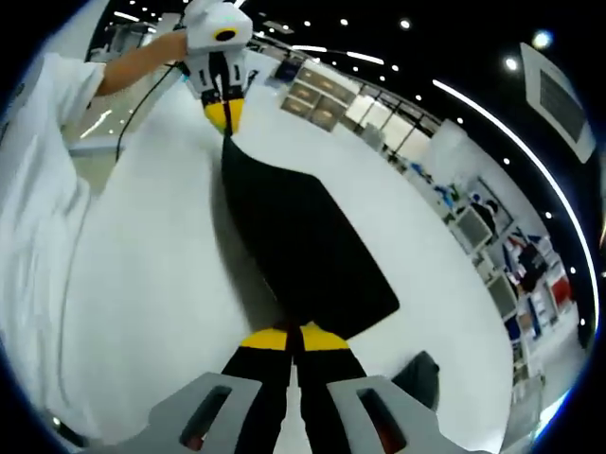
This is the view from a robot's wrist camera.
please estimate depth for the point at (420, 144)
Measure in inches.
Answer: Depth: 169.4 in.
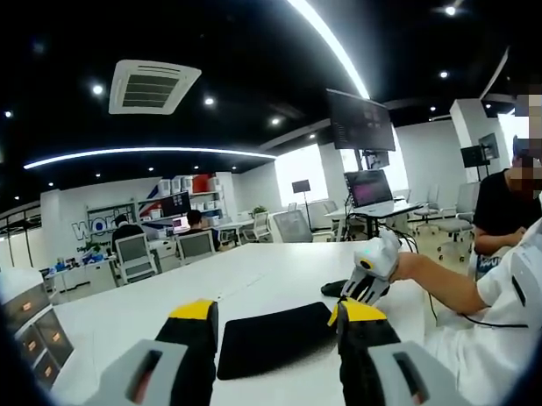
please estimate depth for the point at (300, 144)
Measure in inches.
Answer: Depth: 214.0 in.
